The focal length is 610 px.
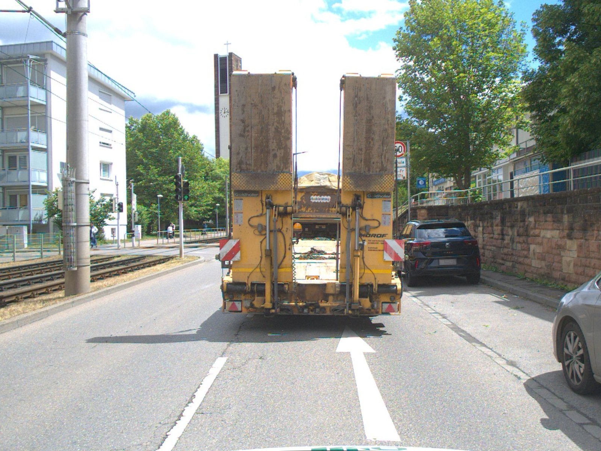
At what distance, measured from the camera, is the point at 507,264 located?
15441 millimetres

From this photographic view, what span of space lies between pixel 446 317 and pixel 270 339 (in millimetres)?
3390

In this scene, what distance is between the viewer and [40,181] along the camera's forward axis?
44.3 meters

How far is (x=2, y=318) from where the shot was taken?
10.3 m

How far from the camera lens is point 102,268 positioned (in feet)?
75.9

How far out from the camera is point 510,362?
662cm

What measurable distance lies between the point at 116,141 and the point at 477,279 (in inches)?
1771

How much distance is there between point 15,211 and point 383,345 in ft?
137

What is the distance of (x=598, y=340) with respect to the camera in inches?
197

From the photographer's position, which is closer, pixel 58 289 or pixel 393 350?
pixel 393 350

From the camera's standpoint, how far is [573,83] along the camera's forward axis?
50.5 ft

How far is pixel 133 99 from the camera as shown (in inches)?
2195

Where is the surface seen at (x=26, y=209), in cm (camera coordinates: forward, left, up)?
(4485, 1986, 109)

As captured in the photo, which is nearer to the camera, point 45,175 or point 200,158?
point 45,175

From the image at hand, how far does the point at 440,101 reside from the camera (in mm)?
26981

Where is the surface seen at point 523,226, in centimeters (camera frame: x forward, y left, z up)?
(1414, -529, -2)

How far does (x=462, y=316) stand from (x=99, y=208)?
39164mm

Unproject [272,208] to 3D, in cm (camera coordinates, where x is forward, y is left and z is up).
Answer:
(833, 38, 23)

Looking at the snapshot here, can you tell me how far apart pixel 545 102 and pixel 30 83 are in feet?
128

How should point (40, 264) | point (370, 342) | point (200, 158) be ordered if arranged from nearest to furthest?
point (370, 342) → point (40, 264) → point (200, 158)

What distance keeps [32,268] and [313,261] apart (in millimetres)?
17409

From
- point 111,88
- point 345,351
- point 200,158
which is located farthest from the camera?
point 200,158

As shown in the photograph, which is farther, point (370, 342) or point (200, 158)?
point (200, 158)
